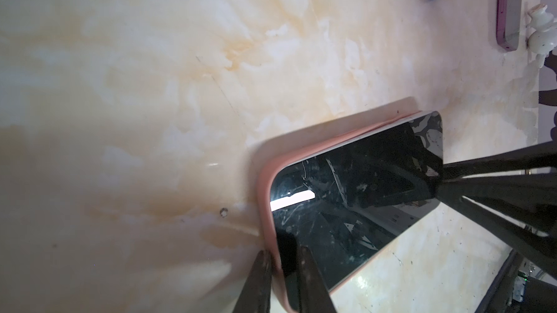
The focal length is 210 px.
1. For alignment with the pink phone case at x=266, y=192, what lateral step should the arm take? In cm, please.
Left: 0.6 centimeters
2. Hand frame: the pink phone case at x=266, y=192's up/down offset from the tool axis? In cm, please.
Up: 3.1 centimeters
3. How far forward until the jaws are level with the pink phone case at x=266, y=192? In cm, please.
Approximately 0.9 centimeters
